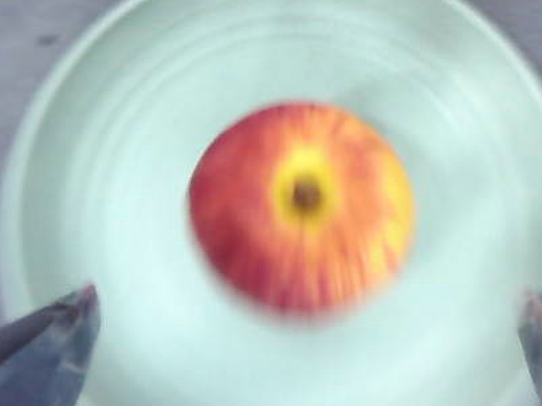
how far the spot at <91, 387> from the apple at <302, 207>
A rough figure will do. I'd say 8 centimetres.
From this vantage point, how far off is the apple at <302, 207>? A rough figure will do. About 17 centimetres.
The plate at <141, 106> — depth? A rough figure will do. Close to 24 centimetres.
Depth estimate for the spot at <91, 387>, please. A rough figure will do. Close to 10 centimetres.
If I'm looking through this camera, how far away is the spot at <361, 79>? A rough figure will do. It's 24 centimetres away.
What depth does the camera see the spot at <207, 224> at? A rough figure will do. Somewhere near 17 centimetres.
Give me the range from the camera to the spot at <39, 353>. A rough figure will do. Close to 9 centimetres.
Measure the spot at <55, 133> to the spot at <3, 50>, straight line. A rough figure will do. About 4 centimetres apart.
